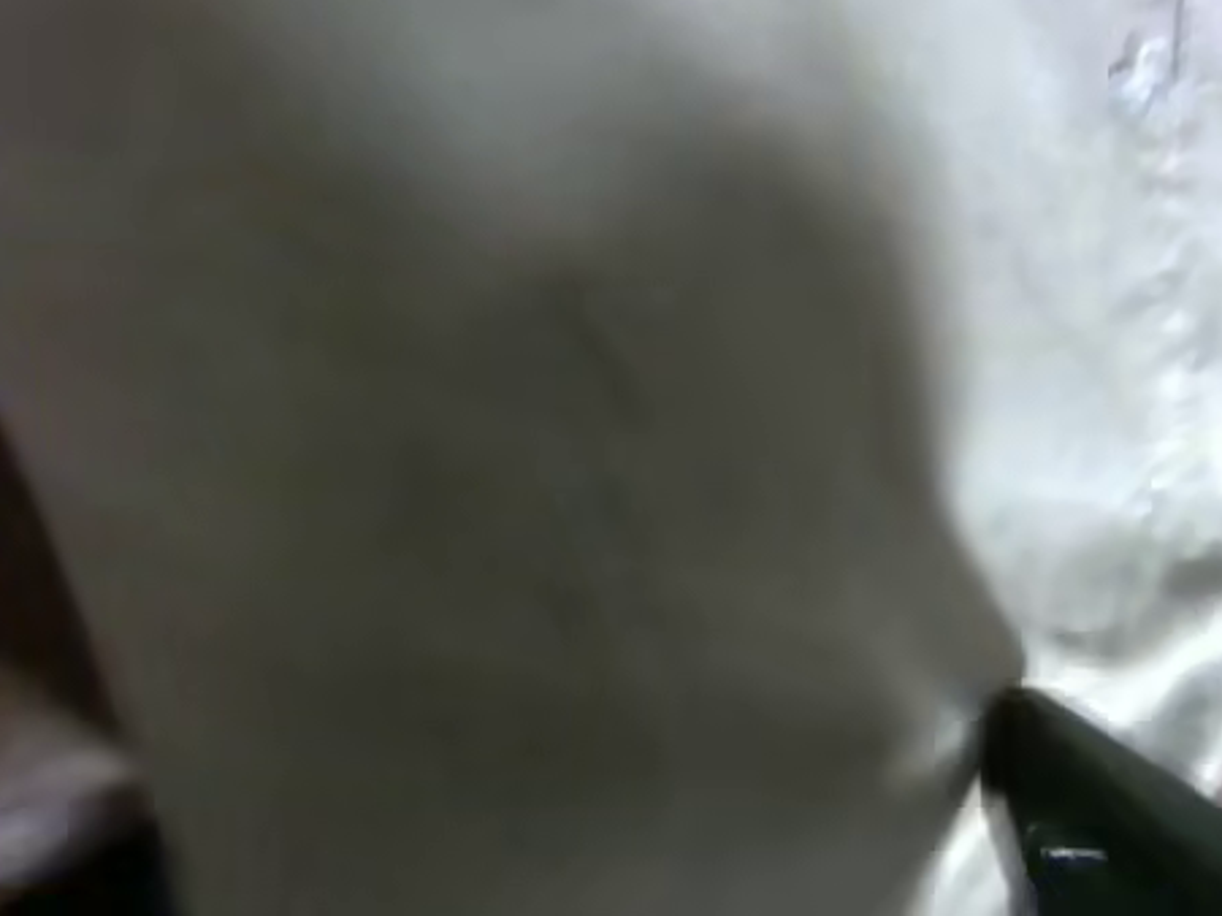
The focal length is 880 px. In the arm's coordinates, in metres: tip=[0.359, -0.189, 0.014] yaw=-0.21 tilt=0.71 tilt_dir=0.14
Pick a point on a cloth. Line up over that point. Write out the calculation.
Cloth: pixel (621, 348)
Spot straight below the gripper: (560, 661)
Offset right in the image ≈ 0.011 m
Offset up in the image ≈ 0.039 m
Image right, in the arm's axes = (cos(yaw), sin(yaw)) = (cos(-0.21), sin(-0.21)) = (0.978, -0.208)
Image up, in the arm's axes = (-sin(yaw), cos(yaw)) = (0.208, 0.978)
Move = offset right * image right + offset up * image up = 0.011 * (0.978, -0.208) + 0.039 * (0.208, 0.978) = (0.019, 0.036) m
New position = tip + move = (0.359, -0.189) + (0.019, 0.036) = (0.378, -0.153) m
Length of the move = sqrt(0.019^2 + 0.036^2) = 0.041 m
Already lined up (within 0.02 m)? 0.041 >= 0.02, so no
